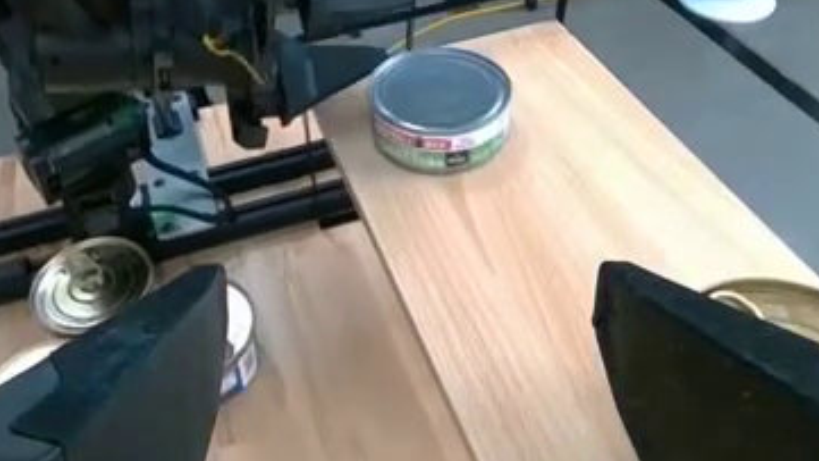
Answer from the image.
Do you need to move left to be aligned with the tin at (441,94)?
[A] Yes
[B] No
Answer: [B]
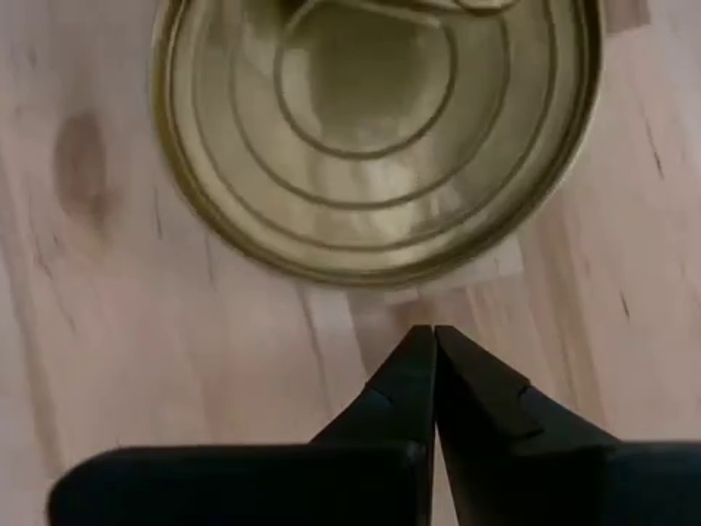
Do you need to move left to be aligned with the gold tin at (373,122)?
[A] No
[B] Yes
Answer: [B]
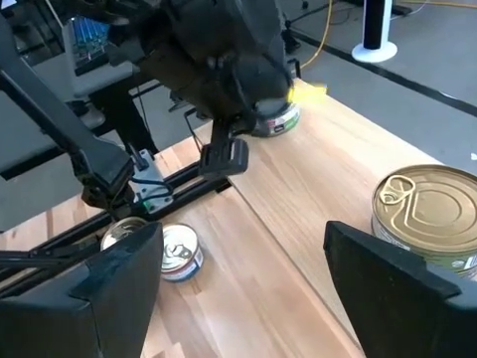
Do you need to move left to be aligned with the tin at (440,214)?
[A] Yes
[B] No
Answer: [B]
